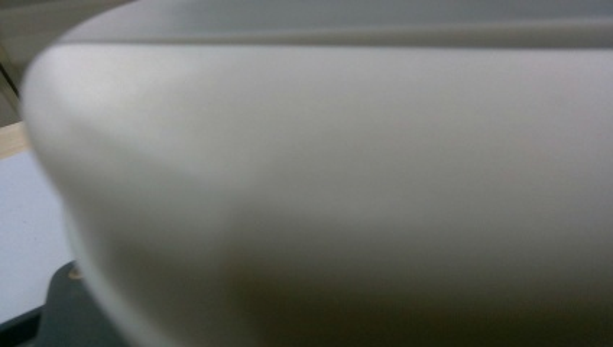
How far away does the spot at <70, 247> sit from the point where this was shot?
It's about 14.9cm away.

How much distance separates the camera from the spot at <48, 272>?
Somewhere near 13.8cm.

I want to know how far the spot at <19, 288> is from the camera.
Maybe 13.3cm.

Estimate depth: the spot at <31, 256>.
Approximately 14.5cm.

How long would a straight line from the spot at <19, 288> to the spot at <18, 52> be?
Estimated: 124.4cm.

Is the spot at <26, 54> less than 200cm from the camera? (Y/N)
Y

